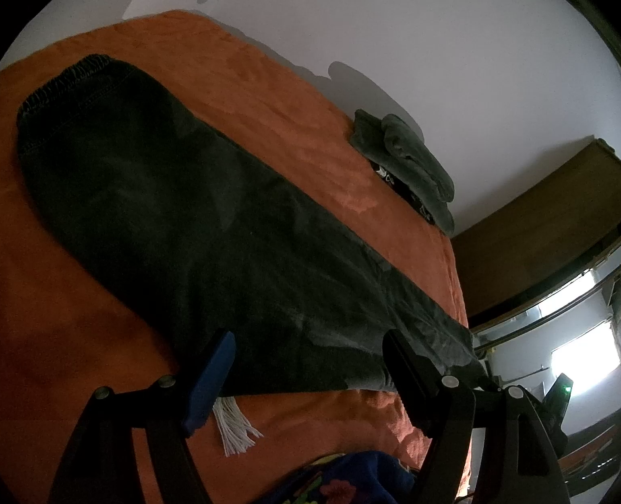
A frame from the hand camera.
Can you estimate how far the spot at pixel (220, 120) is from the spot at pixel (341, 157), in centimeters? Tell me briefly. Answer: About 28.8 centimeters.
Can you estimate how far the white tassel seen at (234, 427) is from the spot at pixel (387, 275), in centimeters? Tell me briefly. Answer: About 32.2 centimeters.
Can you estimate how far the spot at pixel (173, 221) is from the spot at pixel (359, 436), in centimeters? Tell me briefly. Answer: About 31.9 centimeters.
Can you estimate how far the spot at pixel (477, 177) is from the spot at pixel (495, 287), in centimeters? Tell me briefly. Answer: About 54.2 centimeters.
